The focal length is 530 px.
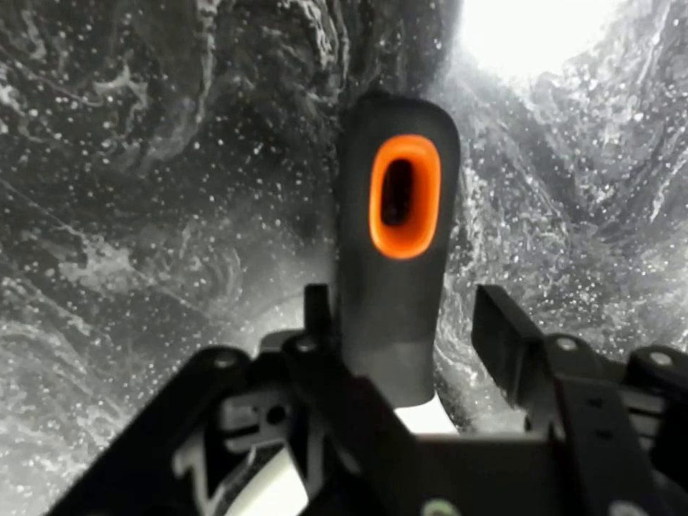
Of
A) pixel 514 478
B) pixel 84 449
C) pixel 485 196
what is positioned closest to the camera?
pixel 514 478

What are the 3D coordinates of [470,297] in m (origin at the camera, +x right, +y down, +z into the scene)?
(0.048, 0.015, 0.206)

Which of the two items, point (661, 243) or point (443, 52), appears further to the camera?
point (661, 243)

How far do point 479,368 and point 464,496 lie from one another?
0.479ft

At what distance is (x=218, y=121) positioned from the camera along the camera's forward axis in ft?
0.540

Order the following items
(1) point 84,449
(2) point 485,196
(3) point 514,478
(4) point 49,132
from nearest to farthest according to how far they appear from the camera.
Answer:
(3) point 514,478 → (4) point 49,132 → (2) point 485,196 → (1) point 84,449

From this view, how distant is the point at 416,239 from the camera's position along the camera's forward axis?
163 mm

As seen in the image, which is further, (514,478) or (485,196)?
(485,196)

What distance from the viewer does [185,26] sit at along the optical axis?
0.152 metres

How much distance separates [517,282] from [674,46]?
91 mm

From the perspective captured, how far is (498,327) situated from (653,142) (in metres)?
0.094

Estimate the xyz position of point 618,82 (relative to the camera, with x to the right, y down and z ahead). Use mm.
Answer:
(88, -57, 177)

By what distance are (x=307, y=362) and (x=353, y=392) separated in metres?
0.019

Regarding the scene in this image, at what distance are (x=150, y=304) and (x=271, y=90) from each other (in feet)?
0.291

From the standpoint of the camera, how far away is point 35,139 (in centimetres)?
15.9

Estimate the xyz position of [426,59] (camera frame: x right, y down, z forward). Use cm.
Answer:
(2.5, -6.2, 16.6)

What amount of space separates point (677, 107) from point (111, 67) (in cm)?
18.3

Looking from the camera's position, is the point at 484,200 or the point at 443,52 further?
the point at 484,200

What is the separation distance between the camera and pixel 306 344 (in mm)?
124

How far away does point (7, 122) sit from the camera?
0.155 meters

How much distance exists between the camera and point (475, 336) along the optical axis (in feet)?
0.558

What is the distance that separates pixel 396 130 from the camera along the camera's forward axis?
154 mm

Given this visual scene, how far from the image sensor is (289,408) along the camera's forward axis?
11.8 cm
